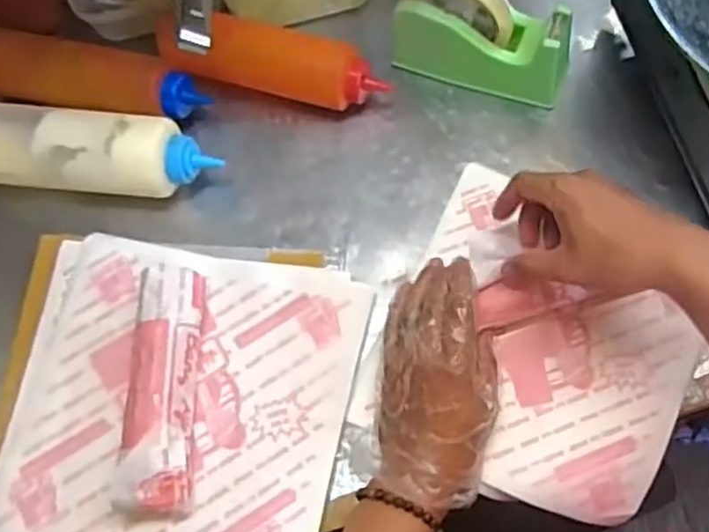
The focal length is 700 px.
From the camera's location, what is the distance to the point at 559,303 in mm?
553

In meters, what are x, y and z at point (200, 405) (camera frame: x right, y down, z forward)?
(-0.118, 0.111, 0.586)

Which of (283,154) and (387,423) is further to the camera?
(283,154)

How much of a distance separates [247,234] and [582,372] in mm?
313

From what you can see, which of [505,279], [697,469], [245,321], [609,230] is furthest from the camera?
[697,469]

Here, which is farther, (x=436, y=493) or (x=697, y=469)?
(x=697, y=469)

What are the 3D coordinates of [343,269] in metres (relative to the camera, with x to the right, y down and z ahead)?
(-0.006, 0.003, 0.616)

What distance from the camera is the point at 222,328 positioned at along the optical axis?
0.606m

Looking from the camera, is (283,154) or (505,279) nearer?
(505,279)

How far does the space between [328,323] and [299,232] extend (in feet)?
0.300

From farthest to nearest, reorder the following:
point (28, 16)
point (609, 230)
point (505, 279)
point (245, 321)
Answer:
point (28, 16) → point (245, 321) → point (505, 279) → point (609, 230)

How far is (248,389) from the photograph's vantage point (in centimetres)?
58.7

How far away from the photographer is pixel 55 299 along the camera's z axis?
63.3 centimetres

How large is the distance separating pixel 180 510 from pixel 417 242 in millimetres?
281

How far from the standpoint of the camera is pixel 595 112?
0.662 m

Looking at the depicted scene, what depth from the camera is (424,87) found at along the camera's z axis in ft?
2.169

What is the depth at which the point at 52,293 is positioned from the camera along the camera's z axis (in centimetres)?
63.4

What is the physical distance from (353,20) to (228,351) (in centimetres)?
34.4

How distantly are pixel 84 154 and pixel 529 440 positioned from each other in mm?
427

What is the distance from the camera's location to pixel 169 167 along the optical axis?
2.030ft

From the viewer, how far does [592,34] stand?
680 millimetres

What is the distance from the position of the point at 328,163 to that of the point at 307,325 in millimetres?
153

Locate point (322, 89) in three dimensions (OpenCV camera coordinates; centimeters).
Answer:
(-2.5, -15.6, 63.1)
